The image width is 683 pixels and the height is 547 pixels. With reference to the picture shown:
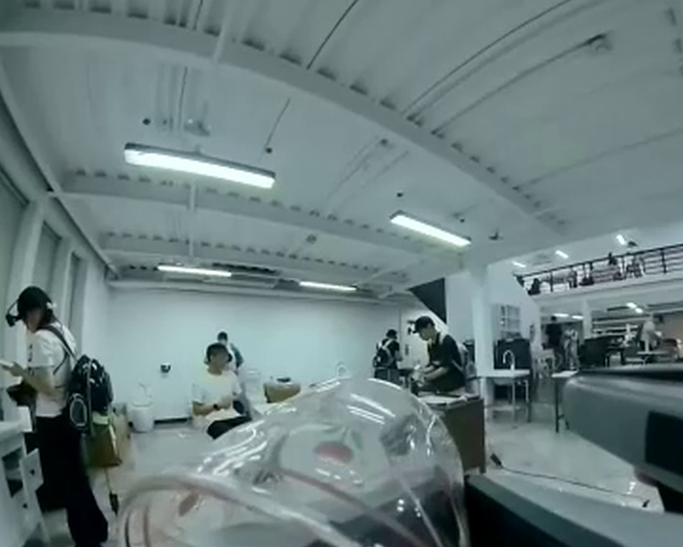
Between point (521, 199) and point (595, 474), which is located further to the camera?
point (521, 199)

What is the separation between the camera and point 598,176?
1911 millimetres

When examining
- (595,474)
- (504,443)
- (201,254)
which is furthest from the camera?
(201,254)

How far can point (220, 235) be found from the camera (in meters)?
4.02

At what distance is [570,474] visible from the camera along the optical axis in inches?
52.75

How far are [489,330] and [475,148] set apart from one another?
8.767 feet

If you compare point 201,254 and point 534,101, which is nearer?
point 534,101

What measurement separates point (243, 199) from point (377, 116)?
6.099 feet

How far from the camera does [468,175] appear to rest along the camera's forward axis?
2.11 metres

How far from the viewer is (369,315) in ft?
16.78

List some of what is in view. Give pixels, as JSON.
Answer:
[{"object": "cup", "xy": [318, 474]}]

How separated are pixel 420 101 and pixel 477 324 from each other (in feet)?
10.21

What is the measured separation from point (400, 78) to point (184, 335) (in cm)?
439.3

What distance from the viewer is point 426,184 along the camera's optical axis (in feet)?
8.73

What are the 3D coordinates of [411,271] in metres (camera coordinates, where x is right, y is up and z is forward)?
(1.124, 0.050, 4.655)

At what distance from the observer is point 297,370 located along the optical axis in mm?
4637

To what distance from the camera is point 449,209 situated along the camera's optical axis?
3037 millimetres

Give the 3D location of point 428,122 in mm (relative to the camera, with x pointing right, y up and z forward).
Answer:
(538, 1087, 1904)
